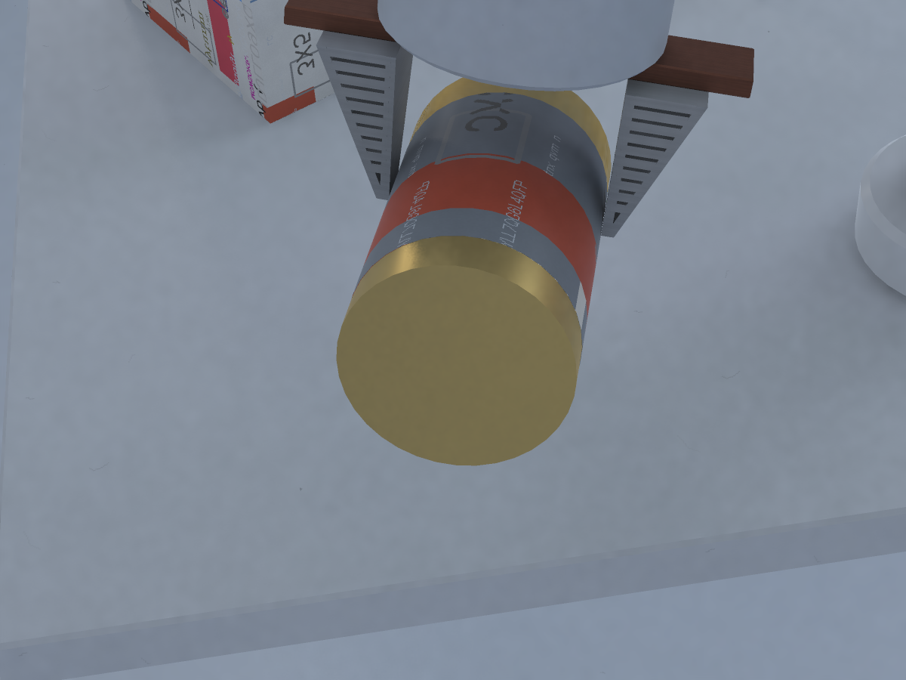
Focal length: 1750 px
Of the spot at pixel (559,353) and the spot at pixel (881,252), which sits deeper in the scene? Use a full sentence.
As for the spot at pixel (559,353) and the spot at pixel (881,252), the farther away is the spot at pixel (881,252).
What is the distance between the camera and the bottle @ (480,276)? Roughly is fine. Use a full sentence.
The range from the camera to the bottle @ (480,276) is 450 millimeters.
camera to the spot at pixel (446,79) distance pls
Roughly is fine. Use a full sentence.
From the lens, the spot at pixel (446,79) is about 970 millimeters away.
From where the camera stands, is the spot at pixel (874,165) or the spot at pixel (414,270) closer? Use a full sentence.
Looking at the spot at pixel (874,165) and the spot at pixel (414,270), the camera sits closer to the spot at pixel (414,270).
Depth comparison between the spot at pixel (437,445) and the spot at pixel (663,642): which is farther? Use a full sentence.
Of the spot at pixel (437,445) and the spot at pixel (663,642), the one with the larger depth is the spot at pixel (663,642).
